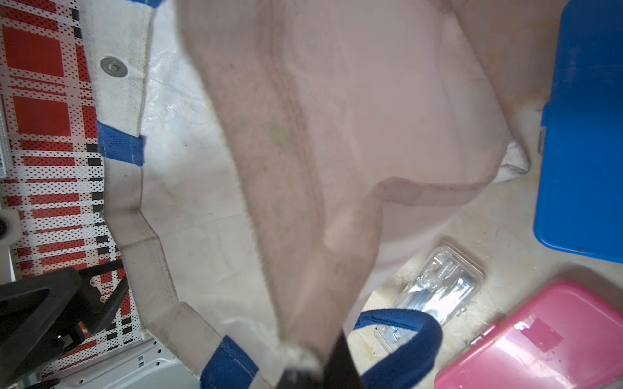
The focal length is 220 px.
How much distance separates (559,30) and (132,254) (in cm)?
39.6

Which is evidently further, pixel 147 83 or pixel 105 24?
pixel 147 83

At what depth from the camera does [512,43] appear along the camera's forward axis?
0.567ft

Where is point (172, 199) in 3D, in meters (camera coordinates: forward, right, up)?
(0.236, -0.150, -0.007)

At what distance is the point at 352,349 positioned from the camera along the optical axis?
30.8cm

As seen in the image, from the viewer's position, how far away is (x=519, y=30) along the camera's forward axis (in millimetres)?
170

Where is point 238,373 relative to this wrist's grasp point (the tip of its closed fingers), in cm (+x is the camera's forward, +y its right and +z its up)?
(9.2, -6.3, -9.5)

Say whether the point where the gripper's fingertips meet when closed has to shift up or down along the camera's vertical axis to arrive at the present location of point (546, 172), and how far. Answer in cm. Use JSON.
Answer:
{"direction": "up", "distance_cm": 6.4}

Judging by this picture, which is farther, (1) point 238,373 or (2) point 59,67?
(2) point 59,67

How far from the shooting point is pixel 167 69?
6.87 inches

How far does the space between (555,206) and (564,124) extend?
53 mm

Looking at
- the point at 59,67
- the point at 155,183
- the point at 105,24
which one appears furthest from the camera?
the point at 59,67

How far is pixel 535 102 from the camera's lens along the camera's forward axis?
166 mm

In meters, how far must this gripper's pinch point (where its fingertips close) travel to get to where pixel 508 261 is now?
0.186

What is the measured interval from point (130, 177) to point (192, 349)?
6.55 inches

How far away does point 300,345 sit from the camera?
0.069 metres

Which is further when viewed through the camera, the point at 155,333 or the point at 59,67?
the point at 59,67

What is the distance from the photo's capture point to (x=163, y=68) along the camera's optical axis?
0.570 feet

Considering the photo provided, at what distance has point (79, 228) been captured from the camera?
541 millimetres

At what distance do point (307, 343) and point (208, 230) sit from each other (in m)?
0.198

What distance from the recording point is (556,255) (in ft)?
0.532

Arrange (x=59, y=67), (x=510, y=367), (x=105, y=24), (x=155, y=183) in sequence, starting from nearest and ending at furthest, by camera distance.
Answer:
(x=105, y=24), (x=510, y=367), (x=155, y=183), (x=59, y=67)

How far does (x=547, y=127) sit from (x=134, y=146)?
0.346m

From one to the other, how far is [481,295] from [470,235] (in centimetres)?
5.1

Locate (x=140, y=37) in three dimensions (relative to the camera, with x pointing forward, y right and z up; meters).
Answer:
(0.156, -0.123, 0.104)

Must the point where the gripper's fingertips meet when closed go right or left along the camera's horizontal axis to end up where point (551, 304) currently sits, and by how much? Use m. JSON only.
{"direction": "right", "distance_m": 0.177}

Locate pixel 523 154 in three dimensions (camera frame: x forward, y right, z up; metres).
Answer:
(0.172, 0.167, 0.028)
